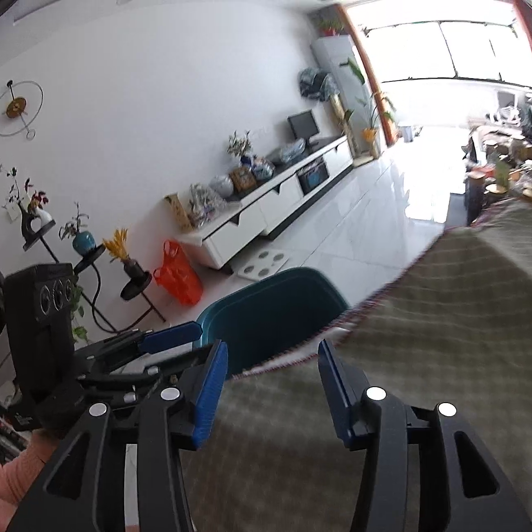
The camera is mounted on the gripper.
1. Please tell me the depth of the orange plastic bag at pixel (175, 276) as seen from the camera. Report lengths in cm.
152.5
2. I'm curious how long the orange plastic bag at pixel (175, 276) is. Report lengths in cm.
38.0
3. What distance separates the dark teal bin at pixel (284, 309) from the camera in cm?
39.7
